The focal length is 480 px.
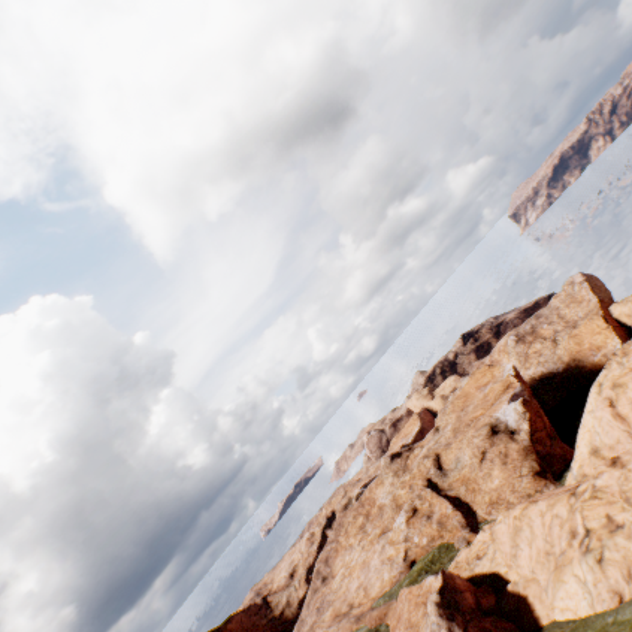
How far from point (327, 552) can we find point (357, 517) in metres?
6.00

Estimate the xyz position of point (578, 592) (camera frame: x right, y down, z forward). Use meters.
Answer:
(10.66, 11.24, 18.96)

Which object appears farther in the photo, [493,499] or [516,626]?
[493,499]

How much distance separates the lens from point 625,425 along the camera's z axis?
24768 mm

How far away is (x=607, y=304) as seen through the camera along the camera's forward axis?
203 ft

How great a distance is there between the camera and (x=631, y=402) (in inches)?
987

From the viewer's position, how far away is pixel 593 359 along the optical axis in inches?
2260

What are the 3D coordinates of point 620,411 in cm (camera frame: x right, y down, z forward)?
(1629, 518, 2529)

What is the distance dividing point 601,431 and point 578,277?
170ft

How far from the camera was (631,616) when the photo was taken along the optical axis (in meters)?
15.9

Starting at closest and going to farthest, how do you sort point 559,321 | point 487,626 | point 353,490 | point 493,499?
point 487,626
point 493,499
point 559,321
point 353,490

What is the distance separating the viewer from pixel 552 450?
3794 cm

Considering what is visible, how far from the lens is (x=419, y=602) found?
1068 inches

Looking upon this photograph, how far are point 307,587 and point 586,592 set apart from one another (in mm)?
59063

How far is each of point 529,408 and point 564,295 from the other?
39.0 meters

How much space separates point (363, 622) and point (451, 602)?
640 inches

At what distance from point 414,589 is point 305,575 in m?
48.4

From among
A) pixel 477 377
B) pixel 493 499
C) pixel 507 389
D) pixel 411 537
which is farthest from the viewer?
pixel 477 377

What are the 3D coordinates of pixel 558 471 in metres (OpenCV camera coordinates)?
(18.80, 12.15, 36.59)

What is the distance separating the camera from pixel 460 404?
192 feet

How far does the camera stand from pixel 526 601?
71.3 feet

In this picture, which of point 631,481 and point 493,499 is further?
point 493,499
